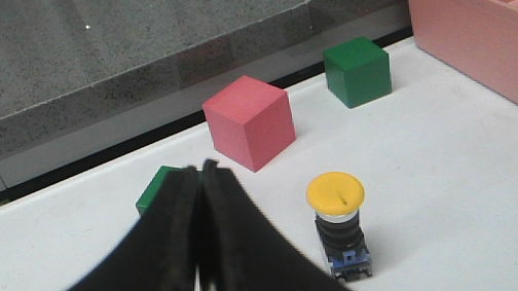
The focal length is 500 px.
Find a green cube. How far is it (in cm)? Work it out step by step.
Location: (358, 76)
Opposite edges: (327, 83), (389, 59)
Size in the image = sqrt((389 - 327)**2 + (83 - 59)**2) = 66 px
True size ~ 6.8 cm
Depth = focal length * true size / size in the image = 500 * 6.8 / 66 = 51.5 cm
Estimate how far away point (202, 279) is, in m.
0.105
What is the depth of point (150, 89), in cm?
53.1
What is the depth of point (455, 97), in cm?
49.3
